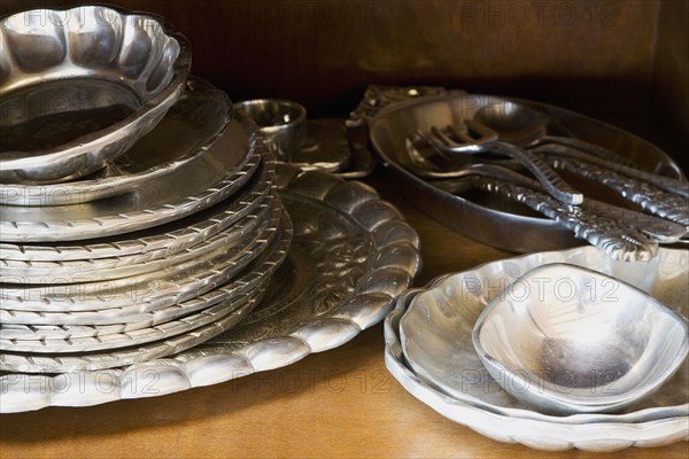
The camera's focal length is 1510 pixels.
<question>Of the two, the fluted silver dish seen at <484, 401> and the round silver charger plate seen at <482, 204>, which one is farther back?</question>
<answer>round silver charger plate</answer>
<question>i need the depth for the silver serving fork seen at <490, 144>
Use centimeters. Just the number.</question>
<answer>115.9</answer>
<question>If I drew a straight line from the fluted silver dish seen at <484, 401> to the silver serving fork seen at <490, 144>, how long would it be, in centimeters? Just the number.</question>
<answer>33.2</answer>
